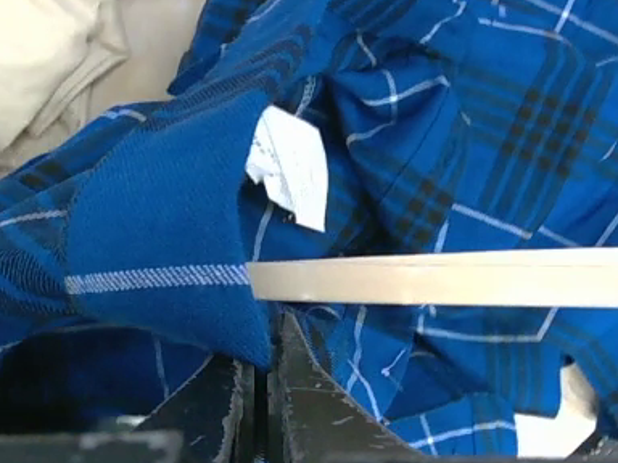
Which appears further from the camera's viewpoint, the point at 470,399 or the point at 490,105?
the point at 470,399

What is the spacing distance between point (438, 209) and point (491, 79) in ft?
0.252

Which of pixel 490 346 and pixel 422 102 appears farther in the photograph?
pixel 490 346

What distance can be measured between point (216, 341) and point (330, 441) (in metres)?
0.045

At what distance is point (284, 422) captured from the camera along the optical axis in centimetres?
8.5

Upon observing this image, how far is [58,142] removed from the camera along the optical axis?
0.402 meters

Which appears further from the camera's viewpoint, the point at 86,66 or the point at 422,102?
the point at 86,66

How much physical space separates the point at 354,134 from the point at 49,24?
0.690ft

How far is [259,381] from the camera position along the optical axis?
10.7 centimetres

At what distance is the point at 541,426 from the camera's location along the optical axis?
1.461ft

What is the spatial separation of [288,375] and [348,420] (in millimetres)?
20

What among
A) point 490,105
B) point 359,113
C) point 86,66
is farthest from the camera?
point 86,66

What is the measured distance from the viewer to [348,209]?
0.306m

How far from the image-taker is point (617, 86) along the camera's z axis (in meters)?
0.390

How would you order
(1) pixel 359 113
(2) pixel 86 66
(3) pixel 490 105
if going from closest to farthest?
(1) pixel 359 113, (3) pixel 490 105, (2) pixel 86 66

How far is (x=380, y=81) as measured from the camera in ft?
0.962

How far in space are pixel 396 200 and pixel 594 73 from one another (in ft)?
0.473

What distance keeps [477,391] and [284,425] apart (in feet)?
1.108

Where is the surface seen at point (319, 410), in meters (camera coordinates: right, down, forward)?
(0.001, 0.025, 0.088)

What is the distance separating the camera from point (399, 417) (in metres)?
0.375

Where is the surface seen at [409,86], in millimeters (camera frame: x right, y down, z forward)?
(46, -67, 298)

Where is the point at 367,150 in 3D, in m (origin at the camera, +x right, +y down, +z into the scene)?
(0.027, -0.038, 0.296)

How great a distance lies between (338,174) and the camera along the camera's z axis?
0.995ft
